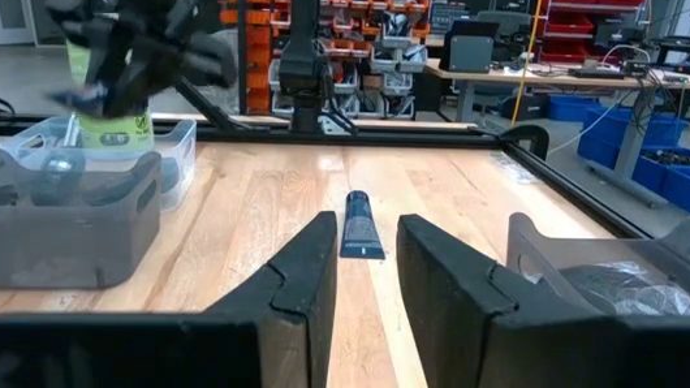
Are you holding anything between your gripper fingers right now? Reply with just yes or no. No
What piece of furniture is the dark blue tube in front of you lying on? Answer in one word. Table
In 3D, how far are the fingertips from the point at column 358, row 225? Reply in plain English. Distance from the fingertips to the point at column 358, row 225: 346 mm.
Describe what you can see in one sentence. My open black gripper is pointed at a dark blue tube lying on a light wooden table, with plastic bins on both sides, a blurry dark robot arm at the upper left, and a cluttered workshop behind.
